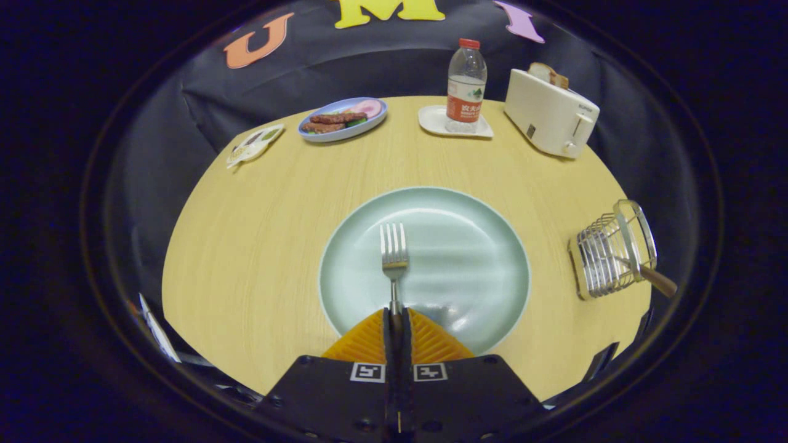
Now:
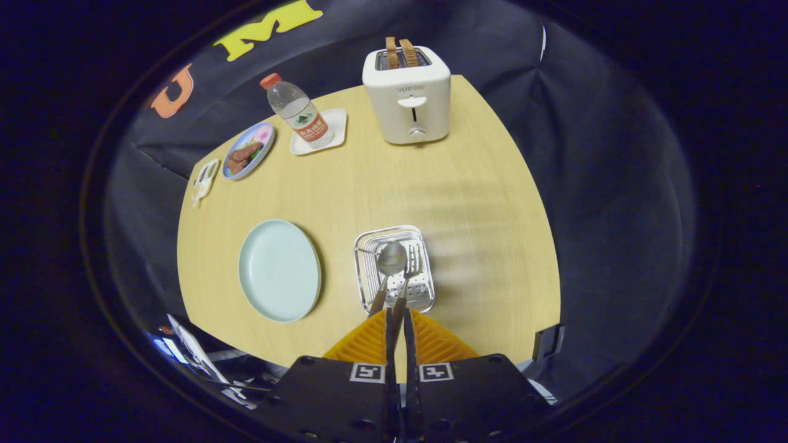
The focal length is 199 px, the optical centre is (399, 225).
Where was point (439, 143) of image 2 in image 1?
[573, 162]
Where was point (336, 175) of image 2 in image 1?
[498, 164]
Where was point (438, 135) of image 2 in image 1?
[576, 155]
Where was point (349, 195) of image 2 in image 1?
[523, 187]
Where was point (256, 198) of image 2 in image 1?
[363, 166]
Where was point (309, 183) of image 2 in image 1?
[465, 164]
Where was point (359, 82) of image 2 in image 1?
hidden
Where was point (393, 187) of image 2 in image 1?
[559, 189]
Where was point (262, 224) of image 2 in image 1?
[403, 192]
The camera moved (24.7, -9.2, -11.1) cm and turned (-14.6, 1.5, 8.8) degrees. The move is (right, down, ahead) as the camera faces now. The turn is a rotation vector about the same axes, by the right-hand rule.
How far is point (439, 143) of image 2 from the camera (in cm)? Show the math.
Same point in image 1: (573, 162)
Lens distortion: too large to triangulate
Depth by eye ≈ 34.3 cm
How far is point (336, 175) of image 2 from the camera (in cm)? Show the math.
Same point in image 1: (498, 164)
Lens distortion: too large to triangulate
Depth by eye ≈ 35.1 cm
